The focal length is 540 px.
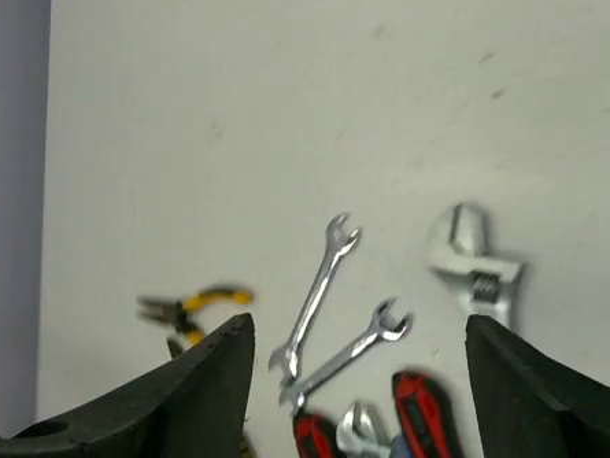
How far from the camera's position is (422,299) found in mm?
380

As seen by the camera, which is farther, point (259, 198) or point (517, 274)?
point (259, 198)

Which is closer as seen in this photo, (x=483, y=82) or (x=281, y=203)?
(x=483, y=82)

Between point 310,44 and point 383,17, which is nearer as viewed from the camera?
point 383,17

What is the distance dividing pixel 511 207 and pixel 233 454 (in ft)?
0.884

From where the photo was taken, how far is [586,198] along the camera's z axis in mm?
310

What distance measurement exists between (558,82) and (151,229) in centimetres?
41.2

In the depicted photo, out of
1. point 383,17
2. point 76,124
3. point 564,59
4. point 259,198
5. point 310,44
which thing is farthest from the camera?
point 76,124

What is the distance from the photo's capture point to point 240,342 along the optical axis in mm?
135

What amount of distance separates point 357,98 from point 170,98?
8.74 inches

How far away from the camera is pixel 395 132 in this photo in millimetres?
393

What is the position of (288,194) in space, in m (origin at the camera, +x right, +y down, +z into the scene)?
(-0.013, -0.029, 0.458)

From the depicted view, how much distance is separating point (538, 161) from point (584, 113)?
0.039 meters

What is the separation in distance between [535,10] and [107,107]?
0.463m

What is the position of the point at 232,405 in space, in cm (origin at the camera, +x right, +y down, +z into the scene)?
(-1.7, 4.1, 12.7)

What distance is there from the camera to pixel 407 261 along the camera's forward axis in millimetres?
388

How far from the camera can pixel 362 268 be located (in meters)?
0.412

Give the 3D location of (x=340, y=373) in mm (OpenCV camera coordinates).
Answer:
(29, 115, 426)

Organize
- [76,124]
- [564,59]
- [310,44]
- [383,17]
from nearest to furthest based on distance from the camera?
[564,59] < [383,17] < [310,44] < [76,124]

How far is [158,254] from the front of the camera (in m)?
0.566

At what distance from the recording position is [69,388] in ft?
2.232

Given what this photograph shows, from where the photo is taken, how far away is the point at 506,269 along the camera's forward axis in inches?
12.97

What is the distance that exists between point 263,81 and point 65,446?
1.432 ft
